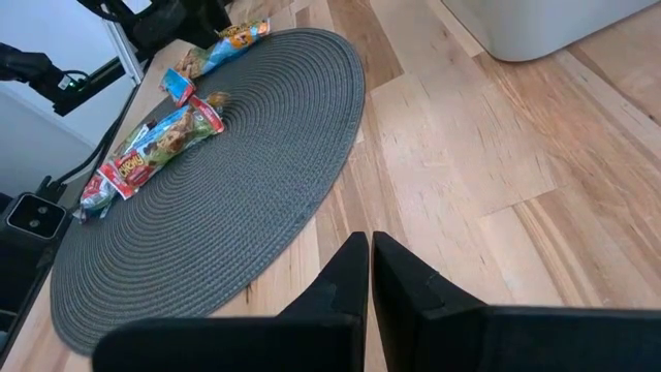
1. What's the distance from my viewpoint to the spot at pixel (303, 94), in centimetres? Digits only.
30.8
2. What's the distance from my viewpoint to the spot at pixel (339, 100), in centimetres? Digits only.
27.7
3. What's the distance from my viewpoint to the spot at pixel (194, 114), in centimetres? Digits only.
34.1
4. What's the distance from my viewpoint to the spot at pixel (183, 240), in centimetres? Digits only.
26.8
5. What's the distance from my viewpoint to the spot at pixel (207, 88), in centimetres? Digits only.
42.8
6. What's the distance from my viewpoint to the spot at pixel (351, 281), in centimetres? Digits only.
6.9
